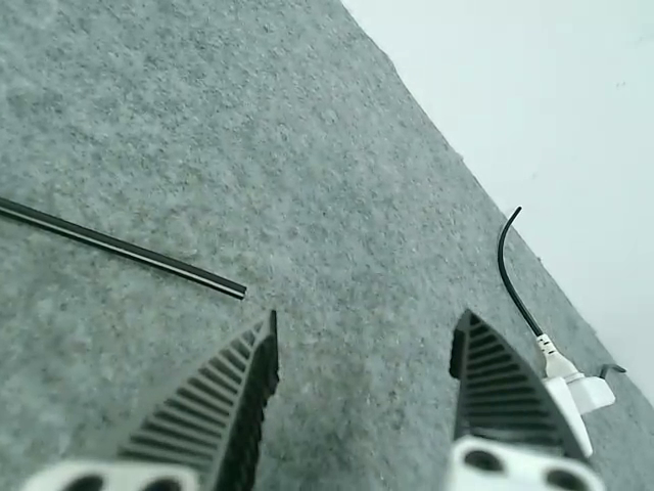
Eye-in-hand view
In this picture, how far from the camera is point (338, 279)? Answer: The distance from the camera to point (338, 279) is 245 mm.
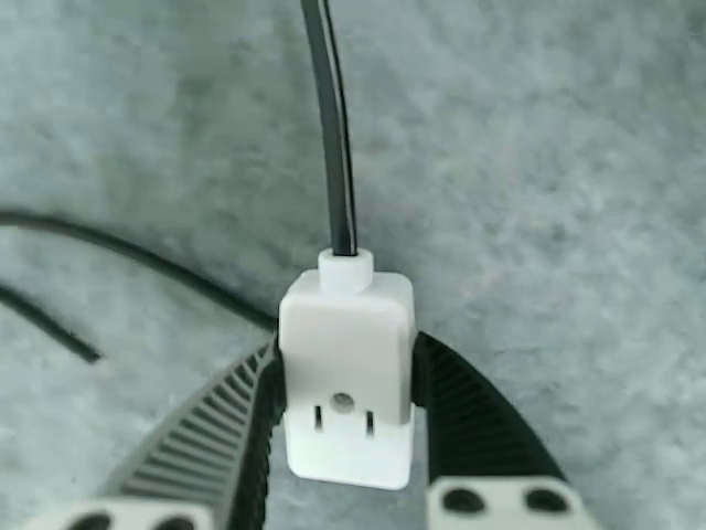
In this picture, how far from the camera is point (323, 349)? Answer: The distance from the camera to point (323, 349) is 111 mm.
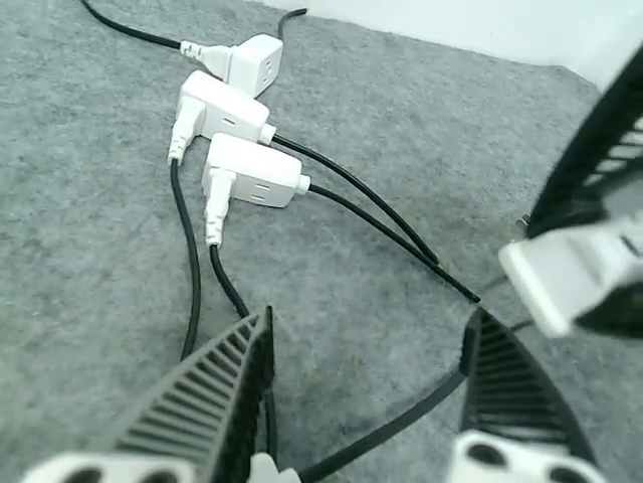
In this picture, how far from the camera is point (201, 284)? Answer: The distance from the camera to point (201, 284) is 217 mm.
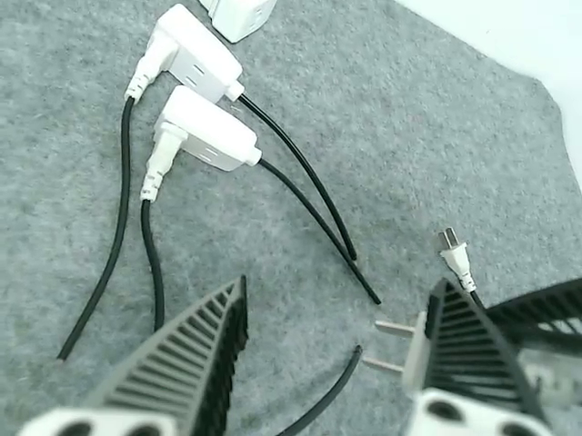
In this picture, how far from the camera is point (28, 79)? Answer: The distance from the camera to point (28, 79) is 201 mm.
